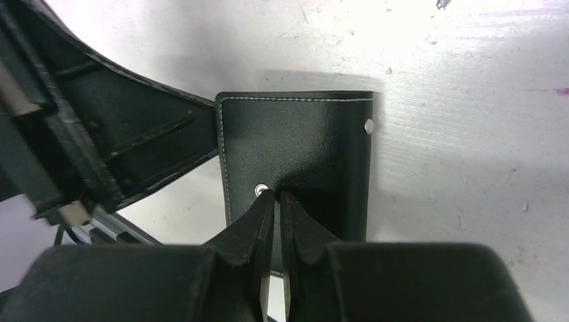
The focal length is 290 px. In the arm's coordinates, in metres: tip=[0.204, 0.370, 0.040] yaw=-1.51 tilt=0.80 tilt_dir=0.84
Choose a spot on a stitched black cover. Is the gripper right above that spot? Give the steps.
Stitched black cover: pixel (295, 142)
Spot straight below the gripper: (279, 194)
Error right in the picture ≈ 0.009 m
Error up in the picture ≈ 0.029 m
Picture right, in the arm's axes = (cos(yaw), sin(yaw)) = (cos(-1.51), sin(-1.51)) = (0.061, -0.998)
Picture up, in the arm's axes = (-sin(yaw), cos(yaw)) = (0.998, 0.061)
Move = error right * picture right + error up * picture up = 0.009 * (0.061, -0.998) + 0.029 * (0.998, 0.061) = (0.029, -0.007) m
Target = tip + move = (0.204, 0.370) + (0.029, -0.007) = (0.233, 0.363) m
Length of the move = sqrt(0.029^2 + (-0.007)^2) = 0.030 m
Lined up (within 0.02 m)? 0.030 >= 0.02, so no
